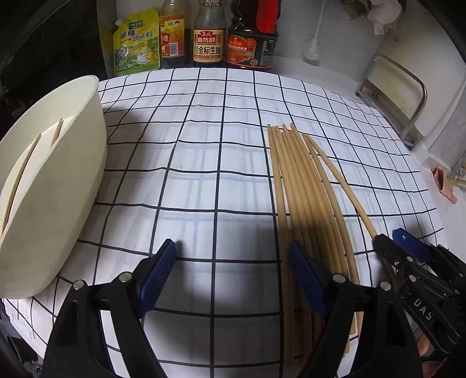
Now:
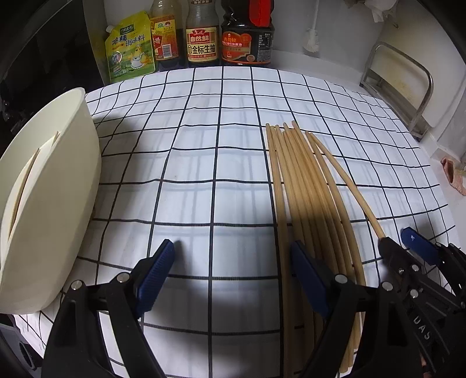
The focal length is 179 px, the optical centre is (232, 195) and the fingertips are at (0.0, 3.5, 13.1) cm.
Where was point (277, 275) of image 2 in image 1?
[276, 260]
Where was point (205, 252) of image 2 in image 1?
[209, 236]
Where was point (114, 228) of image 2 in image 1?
[118, 211]
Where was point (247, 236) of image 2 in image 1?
[248, 222]
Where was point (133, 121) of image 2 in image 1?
[139, 113]
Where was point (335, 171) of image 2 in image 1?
[329, 171]
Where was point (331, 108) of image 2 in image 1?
[327, 114]
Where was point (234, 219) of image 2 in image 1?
[236, 207]
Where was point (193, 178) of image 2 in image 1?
[198, 168]
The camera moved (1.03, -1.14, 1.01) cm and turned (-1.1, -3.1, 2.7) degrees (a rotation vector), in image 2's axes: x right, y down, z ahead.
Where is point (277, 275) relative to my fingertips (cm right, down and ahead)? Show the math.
Same point in image 1: (276, 260)
Lens distortion: too large to triangulate
Depth ≈ 11.2 cm
Right of the camera ≈ 3.1 cm
Down from the camera ≈ 5.5 cm
Offset = (right, down, depth) - fingertips = (3.1, 5.5, 11.2) - (0.0, 3.5, 13.1) = (3.1, 2.0, -1.9) cm
Between the fingers? maybe
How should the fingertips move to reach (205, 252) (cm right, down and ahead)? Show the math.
Same point in image 1: (209, 236)
Lens distortion: small
With the camera's turn undone = (209, 236) rotated by (1.1, 3.1, -2.7) degrees = (221, 233)
Shift in y = 233 - 252 = -19 px
Pixels from centre = 233 - 195 = 38 px
Depth = (focal length · move down - pixels from centre · move ahead) / shift = (179 · (-1.14) - 38 · 1.01) / (-19) = (-204.06 - 38.38) / (-19) = -242.44 / (-19) = 12.8 cm
Right of the camera ≈ -2.0 cm
Down from the camera ≈ 4.2 cm
Offset = (right, down, depth) - fingertips = (-2.0, 4.2, 12.8) - (0.0, 3.5, 13.1) = (-2.0, 0.7, -0.3) cm
Between the fingers? yes
